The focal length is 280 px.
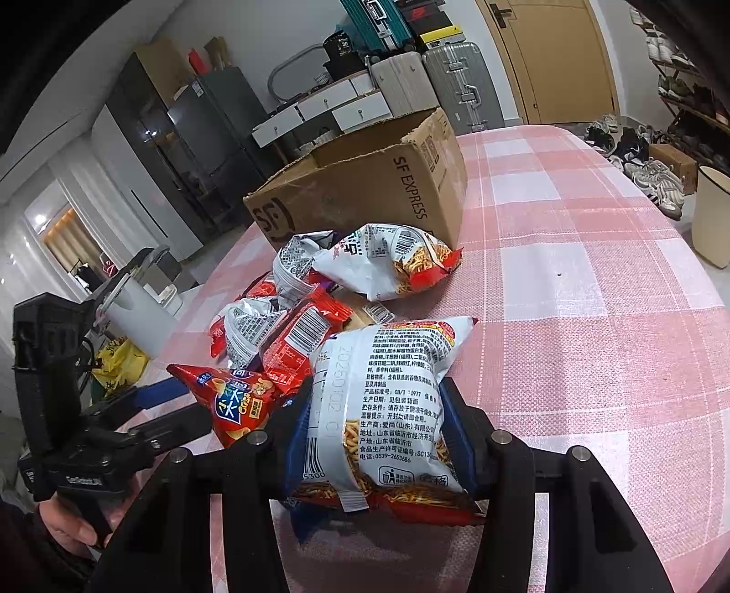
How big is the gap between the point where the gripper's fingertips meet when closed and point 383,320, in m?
0.071

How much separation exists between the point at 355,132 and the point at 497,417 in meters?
0.346

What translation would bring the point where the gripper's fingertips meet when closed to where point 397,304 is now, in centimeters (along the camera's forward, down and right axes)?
(8.6, -4.6, 1.4)

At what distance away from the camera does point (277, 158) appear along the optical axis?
1925mm

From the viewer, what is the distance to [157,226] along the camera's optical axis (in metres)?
2.502

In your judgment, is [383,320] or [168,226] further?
[168,226]

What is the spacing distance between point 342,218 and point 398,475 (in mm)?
206

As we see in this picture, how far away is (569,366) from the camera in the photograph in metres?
0.130

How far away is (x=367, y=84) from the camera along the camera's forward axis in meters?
1.310

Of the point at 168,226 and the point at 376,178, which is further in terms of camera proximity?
the point at 168,226

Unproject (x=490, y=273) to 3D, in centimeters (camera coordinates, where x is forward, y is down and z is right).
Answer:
(19.9, -3.3, 8.6)

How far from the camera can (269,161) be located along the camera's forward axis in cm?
192.4

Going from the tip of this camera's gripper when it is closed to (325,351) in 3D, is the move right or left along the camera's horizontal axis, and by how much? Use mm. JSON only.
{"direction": "left", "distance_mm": 21}

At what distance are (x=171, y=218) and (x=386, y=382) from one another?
138.40 inches

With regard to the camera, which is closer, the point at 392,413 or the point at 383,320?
the point at 392,413

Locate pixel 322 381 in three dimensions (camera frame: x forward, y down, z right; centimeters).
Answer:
(9.7, 2.3, -1.9)

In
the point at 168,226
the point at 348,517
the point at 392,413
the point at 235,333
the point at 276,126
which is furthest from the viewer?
the point at 168,226

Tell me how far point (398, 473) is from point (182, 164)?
3.056 metres

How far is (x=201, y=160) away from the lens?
1804mm

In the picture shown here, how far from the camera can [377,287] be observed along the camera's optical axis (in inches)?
7.57

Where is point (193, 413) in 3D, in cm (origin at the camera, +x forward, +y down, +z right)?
(12.5, 5.4, -10.3)

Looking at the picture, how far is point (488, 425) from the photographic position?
8.1 centimetres

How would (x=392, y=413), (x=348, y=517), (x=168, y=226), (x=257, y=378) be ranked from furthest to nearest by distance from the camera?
1. (x=168, y=226)
2. (x=257, y=378)
3. (x=348, y=517)
4. (x=392, y=413)

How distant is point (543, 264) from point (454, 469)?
17.1cm

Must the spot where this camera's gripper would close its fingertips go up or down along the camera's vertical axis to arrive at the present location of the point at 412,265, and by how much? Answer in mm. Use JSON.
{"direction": "up", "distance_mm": 66}

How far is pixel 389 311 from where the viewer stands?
0.195 meters

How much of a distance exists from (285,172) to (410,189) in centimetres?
20.8
